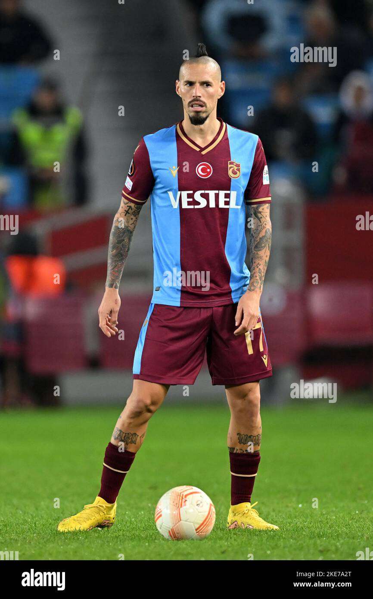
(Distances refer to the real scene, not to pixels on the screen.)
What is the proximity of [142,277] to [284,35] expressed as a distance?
5668 mm

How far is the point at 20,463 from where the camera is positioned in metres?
7.95

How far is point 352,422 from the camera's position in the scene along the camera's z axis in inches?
402

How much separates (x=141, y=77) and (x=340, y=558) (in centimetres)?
1353

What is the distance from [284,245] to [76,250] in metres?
2.93

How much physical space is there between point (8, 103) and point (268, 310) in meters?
6.52

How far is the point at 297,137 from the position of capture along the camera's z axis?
14.2m

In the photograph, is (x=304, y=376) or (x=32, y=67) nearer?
(x=304, y=376)

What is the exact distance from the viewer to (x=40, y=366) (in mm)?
11547

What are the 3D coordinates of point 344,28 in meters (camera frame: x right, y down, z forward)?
(2.37, -4.06, 15.84)

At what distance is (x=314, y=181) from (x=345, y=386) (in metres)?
3.24

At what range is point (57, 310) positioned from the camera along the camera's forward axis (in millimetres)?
11562

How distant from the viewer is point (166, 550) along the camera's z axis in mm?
4434

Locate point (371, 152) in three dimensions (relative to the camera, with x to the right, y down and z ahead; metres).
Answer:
(2.39, -1.90, 13.65)

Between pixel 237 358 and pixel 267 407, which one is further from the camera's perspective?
pixel 267 407

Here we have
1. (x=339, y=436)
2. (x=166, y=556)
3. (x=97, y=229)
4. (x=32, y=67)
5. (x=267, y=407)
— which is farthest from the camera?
(x=32, y=67)

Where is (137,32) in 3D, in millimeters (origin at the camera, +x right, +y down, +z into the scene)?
(-786, -4243, 16828)

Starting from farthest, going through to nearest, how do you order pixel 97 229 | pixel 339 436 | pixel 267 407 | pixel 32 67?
1. pixel 32 67
2. pixel 97 229
3. pixel 267 407
4. pixel 339 436

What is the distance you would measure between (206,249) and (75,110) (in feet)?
35.1

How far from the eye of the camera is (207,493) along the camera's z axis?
641 centimetres

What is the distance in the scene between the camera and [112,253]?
16.5ft

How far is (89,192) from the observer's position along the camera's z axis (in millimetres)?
15047

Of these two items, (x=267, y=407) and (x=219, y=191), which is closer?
(x=219, y=191)
